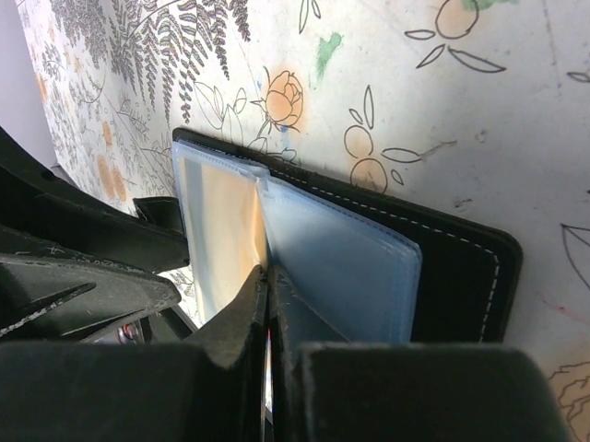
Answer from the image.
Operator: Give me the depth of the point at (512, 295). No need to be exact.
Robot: 8 centimeters
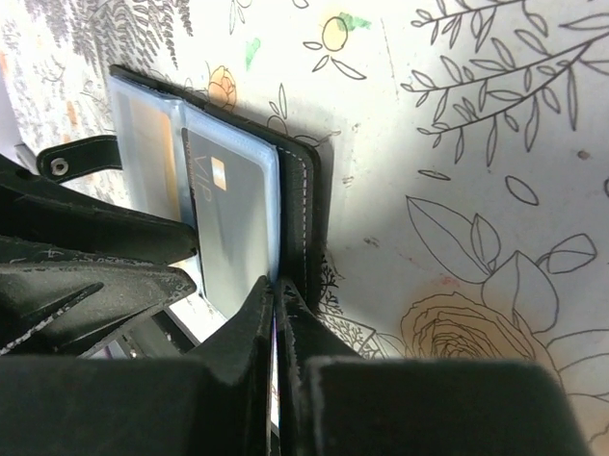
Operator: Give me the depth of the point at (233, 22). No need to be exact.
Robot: 13 centimeters
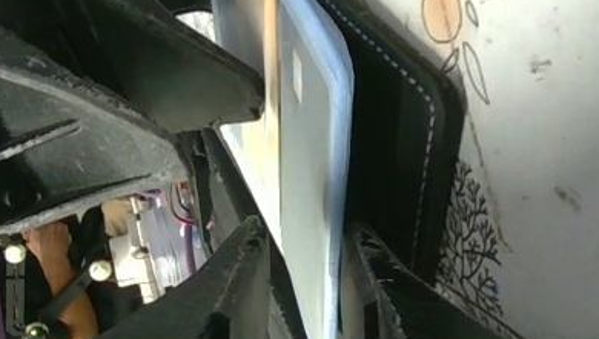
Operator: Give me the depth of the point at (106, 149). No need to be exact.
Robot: 19 centimeters
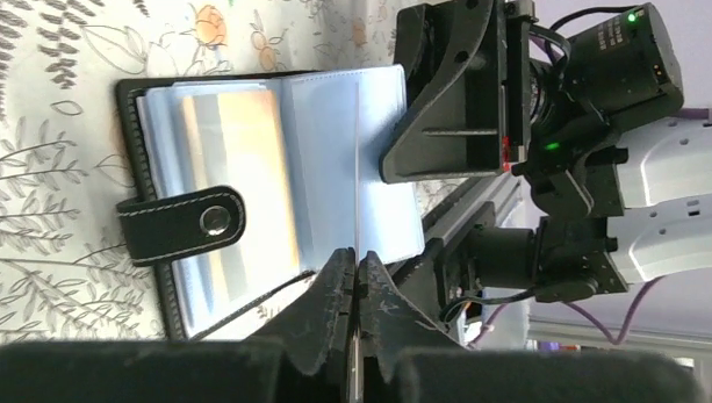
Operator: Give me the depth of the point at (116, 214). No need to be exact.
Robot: 17 centimeters
